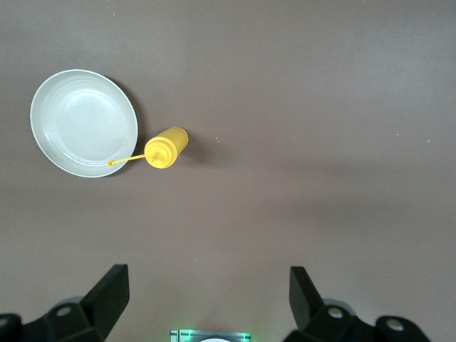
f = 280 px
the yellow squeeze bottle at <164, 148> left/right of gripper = left
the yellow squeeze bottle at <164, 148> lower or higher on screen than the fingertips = higher
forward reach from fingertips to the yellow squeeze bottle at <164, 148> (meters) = 0.24
